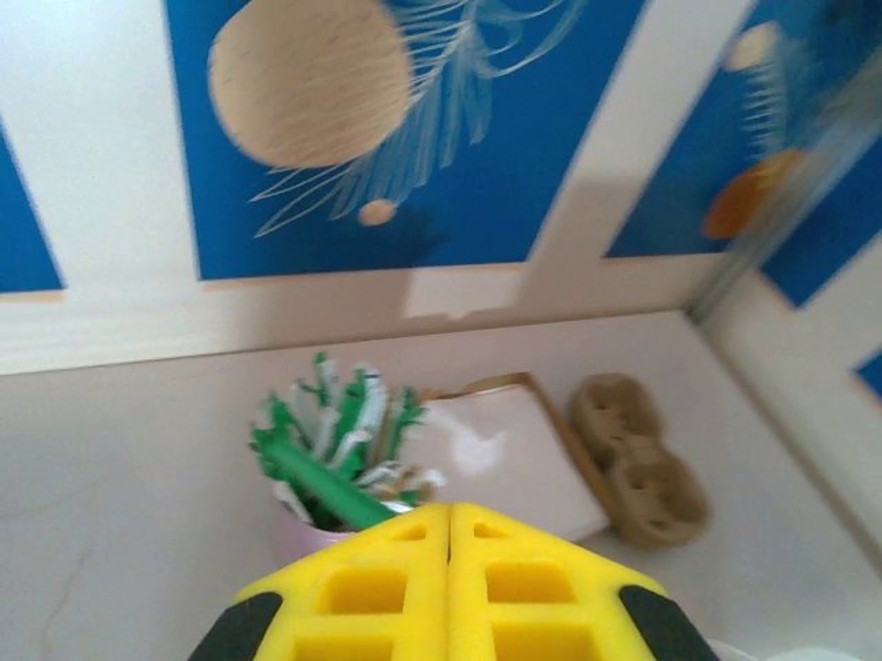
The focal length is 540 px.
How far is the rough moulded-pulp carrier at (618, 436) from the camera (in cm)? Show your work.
Real size ≈ 21.7 cm
Edge pixels: (585, 378), (680, 546)
Size in the image = √((680 - 585)² + (546 - 378)²) = 193 px
Distance from the camera = focal length · real size / size in the image = 540 · 21.7 / 193 = 60.7 cm
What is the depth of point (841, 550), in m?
0.711
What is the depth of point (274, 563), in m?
0.540
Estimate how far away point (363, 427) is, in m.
0.429
